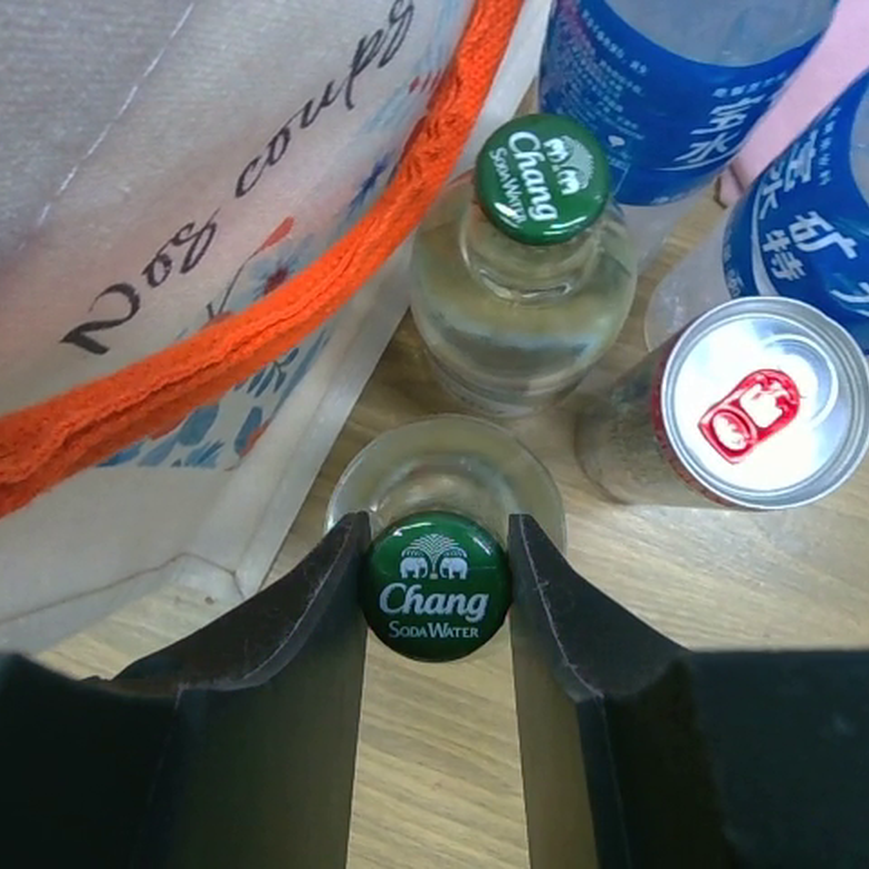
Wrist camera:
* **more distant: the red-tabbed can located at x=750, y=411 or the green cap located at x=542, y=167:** red-tabbed can
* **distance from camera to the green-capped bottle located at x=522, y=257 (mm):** 151
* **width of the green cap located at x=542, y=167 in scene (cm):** 2.6
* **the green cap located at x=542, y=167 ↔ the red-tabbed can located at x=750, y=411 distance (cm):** 7.6
